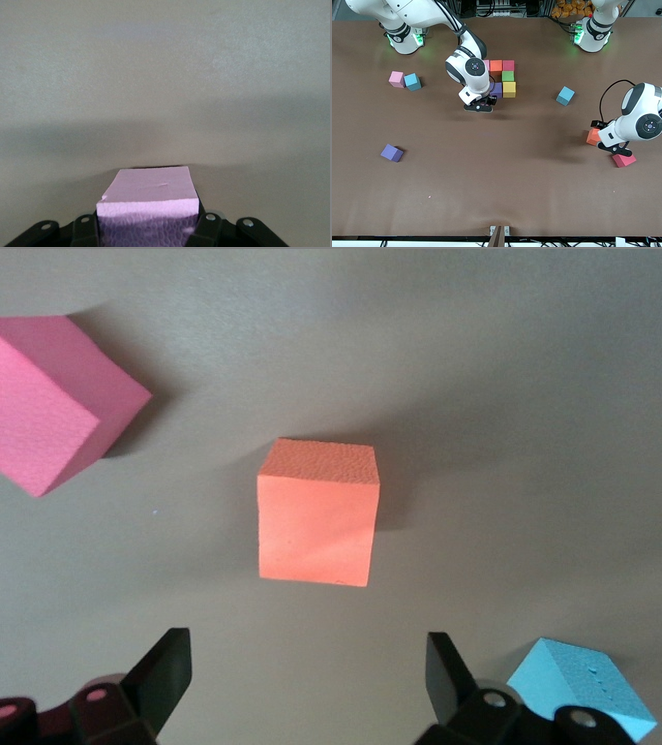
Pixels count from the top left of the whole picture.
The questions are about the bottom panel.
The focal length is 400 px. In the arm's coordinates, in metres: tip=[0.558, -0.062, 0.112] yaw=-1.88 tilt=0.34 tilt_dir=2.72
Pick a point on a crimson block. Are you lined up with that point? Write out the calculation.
Crimson block: at (52, 404)
Spot straight below the gripper: (318, 572)
Gap right in the picture ~ -0.121 m
Gap up in the picture ~ 0.092 m
Picture right, in the arm's axes = (cos(yaw), sin(yaw)) = (cos(-1.88), sin(-1.88)) = (-0.304, -0.953)
Picture up, in the arm's axes = (-sin(yaw), cos(yaw)) = (0.953, -0.304)
Move = gap right * picture right + gap up * picture up = -0.121 * (-0.304, -0.953) + 0.092 * (0.953, -0.304) = (0.124, 0.087) m
New position = tip + move = (0.558, -0.062) + (0.124, 0.087) = (0.682, 0.025) m
Distance to move = sqrt(0.124**2 + 0.087**2) = 0.151 m
Lined up (within 0.02 m)? 0.151 >= 0.02, so no
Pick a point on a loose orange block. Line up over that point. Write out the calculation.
Loose orange block: at (316, 516)
Spot straight below the gripper: (318, 572)
Gap right in the picture ~ -0.001 m
Gap up in the picture ~ 0.034 m
Picture right, in the arm's axes = (cos(yaw), sin(yaw)) = (cos(-1.88), sin(-1.88)) = (-0.304, -0.953)
Picture up, in the arm's axes = (-sin(yaw), cos(yaw)) = (0.953, -0.304)
Move = gap right * picture right + gap up * picture up = -0.001 * (-0.304, -0.953) + 0.034 * (0.953, -0.304) = (0.033, -0.009) m
New position = tip + move = (0.558, -0.062) + (0.033, -0.009) = (0.591, -0.071) m
Distance to move = sqrt(0.033**2 + (-0.009)**2) = 0.034 m
Already lined up (within 0.02 m)? 0.034 >= 0.02, so no
